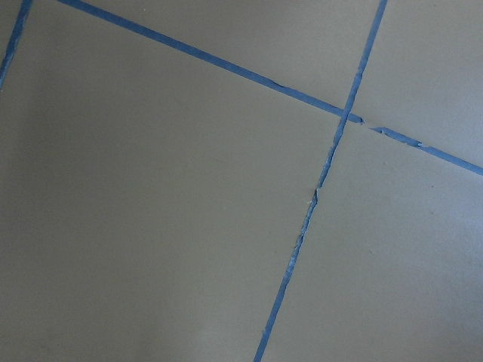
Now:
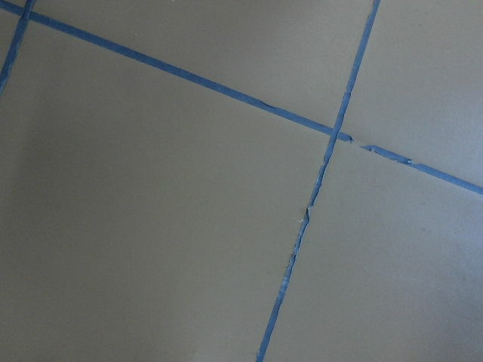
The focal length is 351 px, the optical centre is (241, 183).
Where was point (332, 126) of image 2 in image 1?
[343, 107]
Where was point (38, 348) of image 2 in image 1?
[48, 324]
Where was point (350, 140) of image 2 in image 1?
[361, 122]
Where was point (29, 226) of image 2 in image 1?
[38, 204]
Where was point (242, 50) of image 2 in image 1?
[253, 28]
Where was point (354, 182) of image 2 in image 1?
[363, 165]
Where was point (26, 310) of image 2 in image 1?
[35, 287]
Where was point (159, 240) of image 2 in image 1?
[168, 220]
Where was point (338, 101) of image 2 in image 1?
[349, 81]
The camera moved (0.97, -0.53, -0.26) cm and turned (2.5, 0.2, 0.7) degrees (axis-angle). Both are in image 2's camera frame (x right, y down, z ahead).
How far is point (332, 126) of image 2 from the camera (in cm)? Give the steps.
Match in image 1: (343, 107)
Lens distortion: small
Corrected for the turn = (343, 107) rotated by (-2.5, -0.2, -0.7) degrees = (340, 122)
Shift in x = 340 − 332 = 8 px, too small to triangulate
Estimated depth ≈ 47.5 cm
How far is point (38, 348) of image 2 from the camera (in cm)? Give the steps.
Match in image 1: (48, 324)
Lens distortion: small
Corrected for the turn = (48, 324) rotated by (-2.5, -0.2, -0.7) degrees = (45, 345)
Shift in x = 45 − 38 = 7 px, too small to triangulate
Estimated depth ≈ 41.5 cm
